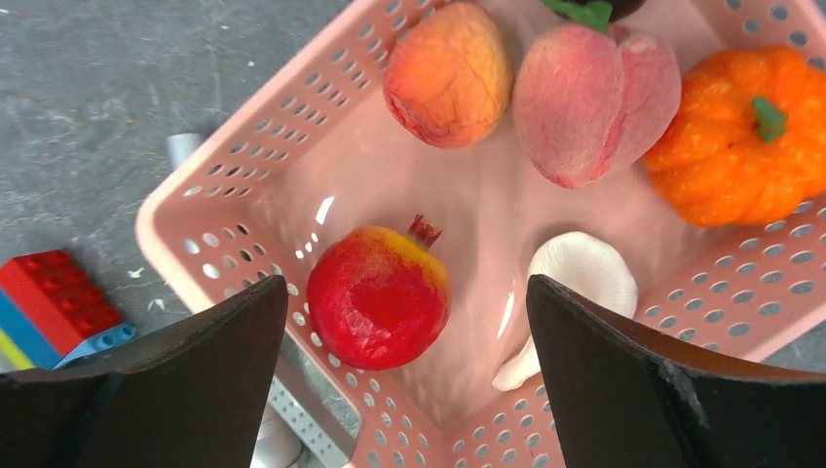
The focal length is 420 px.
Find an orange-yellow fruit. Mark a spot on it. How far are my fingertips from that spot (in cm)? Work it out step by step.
Where the fingertips would meet: at (406, 283), depth: about 15.0 cm
Orange-yellow fruit: at (448, 73), depth: about 18.1 cm
Forward = object depth - fingertip depth = 18.1 - 15.0 = 3.1 cm
Right of the fingertips: about 1.8 cm
Down from the fingertips: about -8.7 cm
Distance = sqrt(forward^2 + right^2 + down^2) = sqrt(3.1^2 + 1.8^2 + (-8.7)^2) = 9.4 cm
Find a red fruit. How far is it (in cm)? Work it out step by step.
Location: (378, 297)
Edge pixels: (366, 226), (394, 368)
Size in pixels = sqrt((394 - 366)^2 + (368 - 226)^2) = 145 px
Actual size: about 7.0 cm
Distance = focal length * actual size / size in pixels = 420 * 7.0 / 145 = 20.3 cm
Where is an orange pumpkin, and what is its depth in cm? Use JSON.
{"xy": [745, 136], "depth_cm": 18.1}
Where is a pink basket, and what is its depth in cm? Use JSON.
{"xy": [195, 234], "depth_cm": 19.7}
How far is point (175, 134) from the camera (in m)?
0.259
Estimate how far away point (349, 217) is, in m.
0.257
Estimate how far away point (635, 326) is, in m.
0.096
